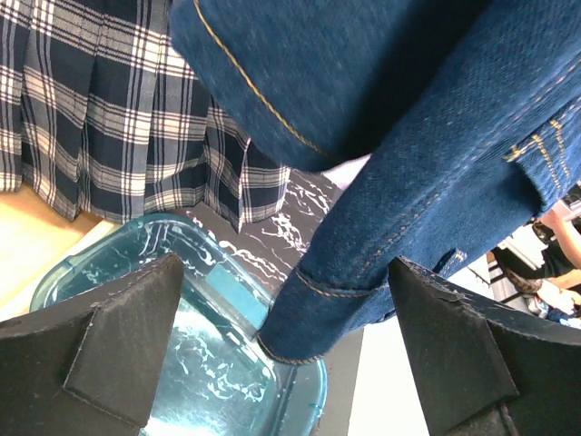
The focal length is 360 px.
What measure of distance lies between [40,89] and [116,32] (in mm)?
109

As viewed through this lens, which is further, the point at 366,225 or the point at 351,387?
the point at 351,387

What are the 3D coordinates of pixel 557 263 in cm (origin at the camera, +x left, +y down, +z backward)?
(-114.1, 18.2, -150.1)

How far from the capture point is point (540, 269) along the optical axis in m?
1.552

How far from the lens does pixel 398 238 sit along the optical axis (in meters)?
0.123

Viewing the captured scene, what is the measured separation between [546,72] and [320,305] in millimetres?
104

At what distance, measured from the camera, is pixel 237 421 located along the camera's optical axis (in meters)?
0.488

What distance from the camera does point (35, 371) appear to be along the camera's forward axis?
6.2 cm

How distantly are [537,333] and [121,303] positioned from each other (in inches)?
3.83

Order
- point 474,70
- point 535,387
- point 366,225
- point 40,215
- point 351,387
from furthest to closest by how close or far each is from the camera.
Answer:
point 351,387, point 40,215, point 366,225, point 474,70, point 535,387

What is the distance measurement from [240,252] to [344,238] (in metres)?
0.543

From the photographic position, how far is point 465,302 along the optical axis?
3.71 inches

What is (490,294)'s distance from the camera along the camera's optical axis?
1119 millimetres

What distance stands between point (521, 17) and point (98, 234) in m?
0.503

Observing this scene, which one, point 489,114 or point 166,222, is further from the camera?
point 166,222

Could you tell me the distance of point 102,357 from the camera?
0.275 ft

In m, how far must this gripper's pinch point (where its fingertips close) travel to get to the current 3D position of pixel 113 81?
0.308

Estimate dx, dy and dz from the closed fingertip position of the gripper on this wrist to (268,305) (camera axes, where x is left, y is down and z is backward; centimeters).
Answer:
(3.4, 11.0, -39.6)

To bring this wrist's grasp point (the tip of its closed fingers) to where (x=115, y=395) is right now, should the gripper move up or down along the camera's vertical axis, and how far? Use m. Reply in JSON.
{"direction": "down", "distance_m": 0.026}

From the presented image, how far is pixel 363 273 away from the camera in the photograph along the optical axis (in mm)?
133

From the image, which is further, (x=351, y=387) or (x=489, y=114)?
(x=351, y=387)

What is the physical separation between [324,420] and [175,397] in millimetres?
241

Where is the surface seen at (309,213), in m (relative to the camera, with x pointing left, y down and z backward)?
(-0.040, -0.020, -0.831)

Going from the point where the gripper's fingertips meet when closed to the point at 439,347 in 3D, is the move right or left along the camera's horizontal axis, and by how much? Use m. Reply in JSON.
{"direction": "right", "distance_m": 0.045}

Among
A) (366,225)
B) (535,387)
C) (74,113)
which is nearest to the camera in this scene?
(535,387)

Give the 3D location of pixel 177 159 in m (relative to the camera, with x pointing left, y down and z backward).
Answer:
(0.146, -0.079, -0.450)

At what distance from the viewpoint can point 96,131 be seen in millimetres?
387
